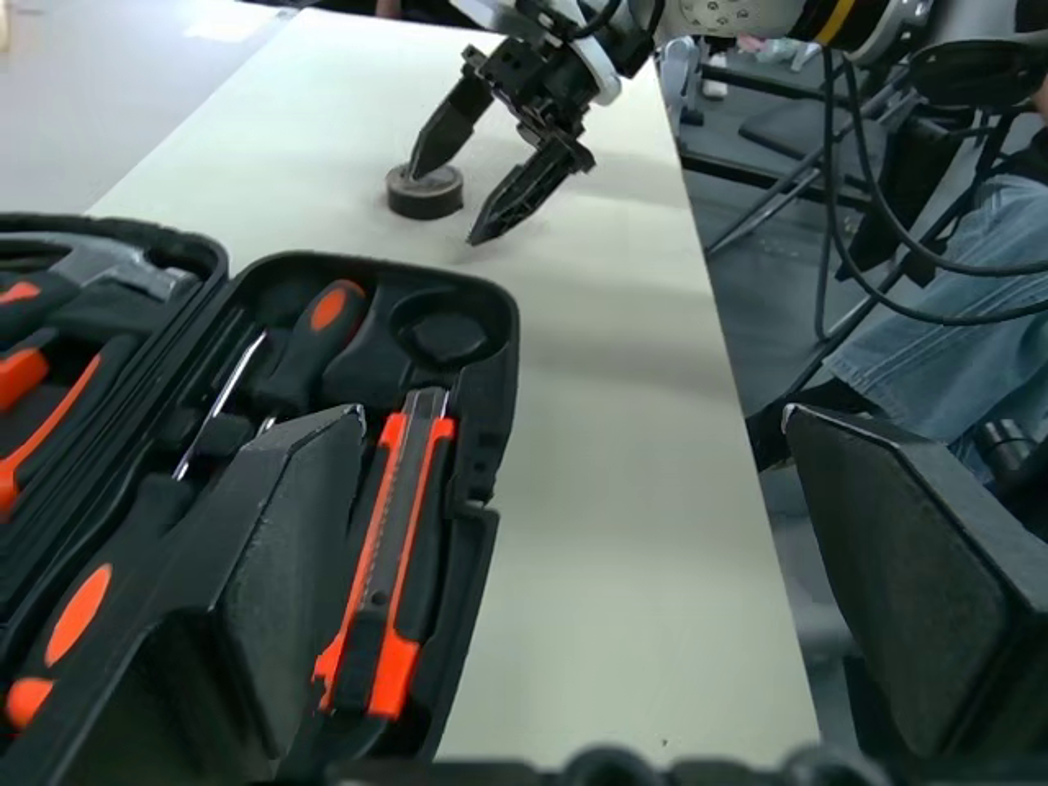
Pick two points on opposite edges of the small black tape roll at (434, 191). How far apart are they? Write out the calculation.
Real size ≈ 4.7 cm
Edge pixels: (387, 193), (462, 190)
Size in the image = √((462 - 387)² + (193 - 190)²) = 75 px
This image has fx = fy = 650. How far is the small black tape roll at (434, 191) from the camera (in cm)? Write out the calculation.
Depth = focal length · real size / size in the image = 650 · 4.7 / 75 = 40.7 cm
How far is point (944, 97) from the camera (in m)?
0.338
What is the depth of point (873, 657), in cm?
7.8
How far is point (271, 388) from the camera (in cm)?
26.6
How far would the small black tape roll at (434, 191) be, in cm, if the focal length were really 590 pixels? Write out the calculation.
Depth = focal length · real size / size in the image = 590 · 4.7 / 75 = 37.0 cm
